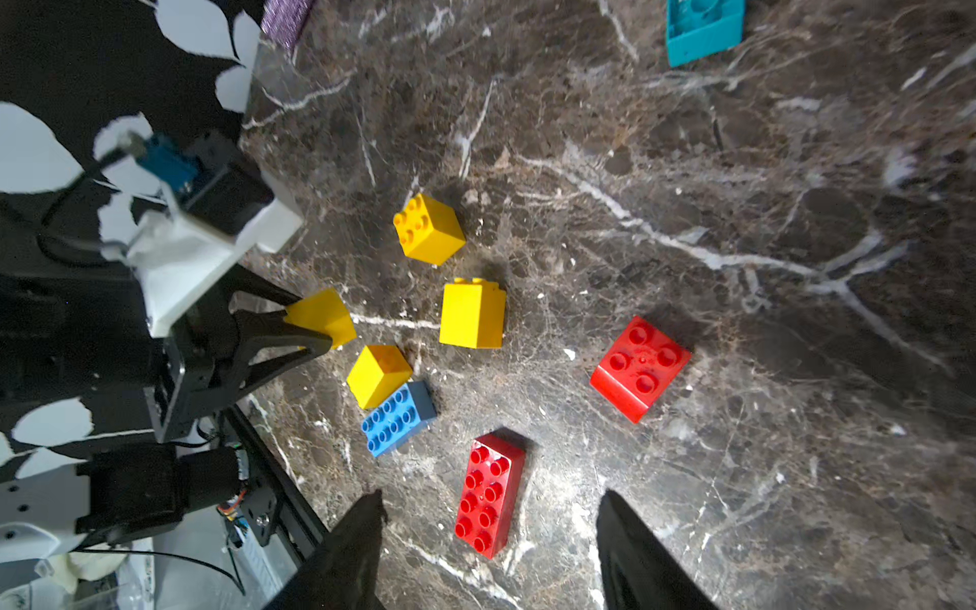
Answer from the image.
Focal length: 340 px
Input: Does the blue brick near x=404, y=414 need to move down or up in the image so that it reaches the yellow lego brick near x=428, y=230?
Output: up
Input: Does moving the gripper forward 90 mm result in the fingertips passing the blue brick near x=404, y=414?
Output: No.
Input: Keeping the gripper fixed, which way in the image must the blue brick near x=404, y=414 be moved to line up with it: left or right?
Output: right
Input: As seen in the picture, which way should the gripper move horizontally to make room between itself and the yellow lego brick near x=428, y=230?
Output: right
